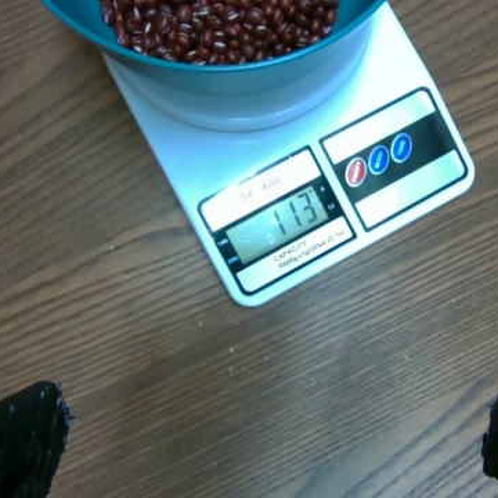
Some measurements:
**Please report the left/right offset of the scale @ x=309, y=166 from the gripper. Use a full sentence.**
With respect to the gripper tips, the lateral displacement of the scale is 13 mm to the right.

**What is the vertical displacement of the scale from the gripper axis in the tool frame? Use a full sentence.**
To bring the jaws onto the scale vertically in the wrist view, the gripper should travel 7 mm up.

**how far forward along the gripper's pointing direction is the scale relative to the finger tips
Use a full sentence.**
Along where the gripper points, the separation between its tips and the scale is 161 mm.

